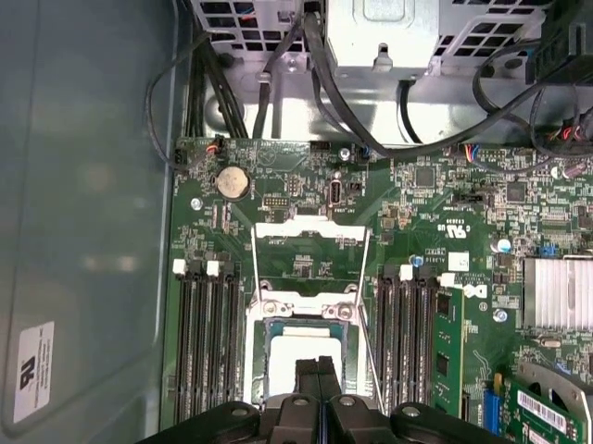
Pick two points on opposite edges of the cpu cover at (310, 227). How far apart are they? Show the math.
True size ≈ 6.9 cm
Edges: (256, 225), (364, 229)
Size in the image = √((364 - 256)² + (229 - 225)²) = 108 px
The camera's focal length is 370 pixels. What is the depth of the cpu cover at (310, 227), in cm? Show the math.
Depth = focal length · true size / size in the image = 370 · 6.9 / 108 = 23.6 cm
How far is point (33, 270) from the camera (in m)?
0.123
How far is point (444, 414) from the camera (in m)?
0.100
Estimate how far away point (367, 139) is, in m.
0.203
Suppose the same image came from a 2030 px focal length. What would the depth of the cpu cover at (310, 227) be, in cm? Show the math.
Depth = focal length · true size / size in the image = 2030 · 6.9 / 108 = 129.7 cm
